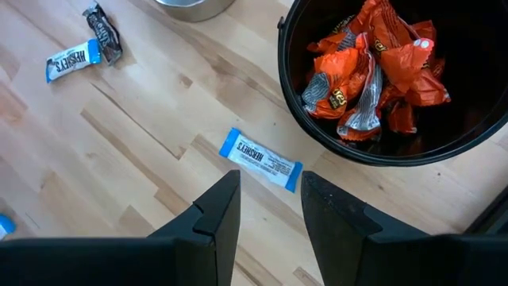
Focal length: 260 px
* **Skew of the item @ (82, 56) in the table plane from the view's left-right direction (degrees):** 15°
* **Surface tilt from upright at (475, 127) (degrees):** 4°
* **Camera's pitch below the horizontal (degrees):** 78°
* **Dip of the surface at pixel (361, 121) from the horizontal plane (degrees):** 31°
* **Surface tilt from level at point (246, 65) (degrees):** 0°
